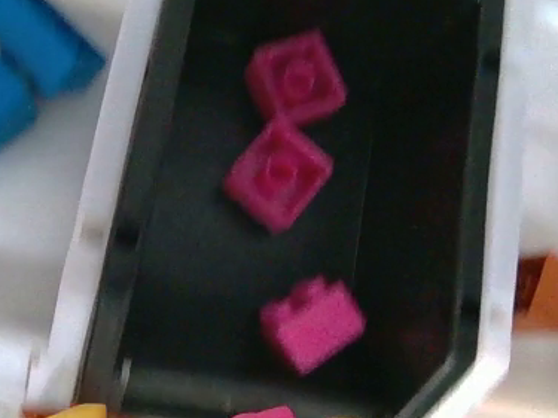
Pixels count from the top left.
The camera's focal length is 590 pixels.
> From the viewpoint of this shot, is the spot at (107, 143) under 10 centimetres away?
no
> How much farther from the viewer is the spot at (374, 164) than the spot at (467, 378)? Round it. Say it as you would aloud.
eight centimetres
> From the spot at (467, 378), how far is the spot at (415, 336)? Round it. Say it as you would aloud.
two centimetres
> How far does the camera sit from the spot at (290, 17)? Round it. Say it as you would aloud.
twenty-five centimetres
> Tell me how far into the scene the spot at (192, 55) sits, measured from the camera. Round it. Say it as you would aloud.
twenty-six centimetres
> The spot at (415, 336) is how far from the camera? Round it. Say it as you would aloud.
twenty-one centimetres
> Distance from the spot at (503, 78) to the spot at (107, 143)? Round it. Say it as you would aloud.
fourteen centimetres
